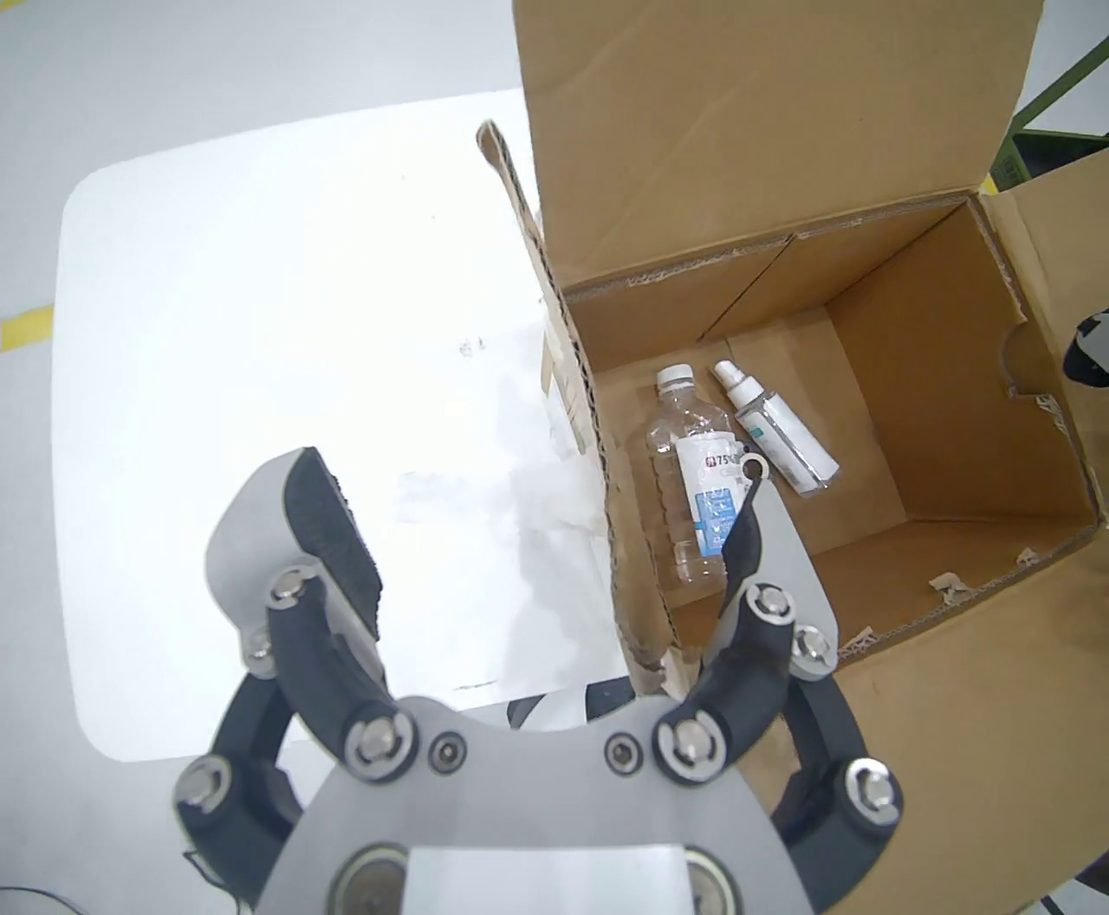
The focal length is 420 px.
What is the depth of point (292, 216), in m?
0.40
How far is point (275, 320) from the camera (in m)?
0.38
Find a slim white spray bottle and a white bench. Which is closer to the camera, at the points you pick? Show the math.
Slim white spray bottle: pixel (776, 431), depth ≈ 34.7 cm
White bench: pixel (258, 304), depth ≈ 38.5 cm
Compare the depths: 34.7 < 38.5
Answer: slim white spray bottle
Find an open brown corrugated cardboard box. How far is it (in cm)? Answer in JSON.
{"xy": [877, 286], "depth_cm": 34.1}
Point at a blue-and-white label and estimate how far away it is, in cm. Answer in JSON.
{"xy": [694, 469], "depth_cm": 31.7}
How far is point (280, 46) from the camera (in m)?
0.43
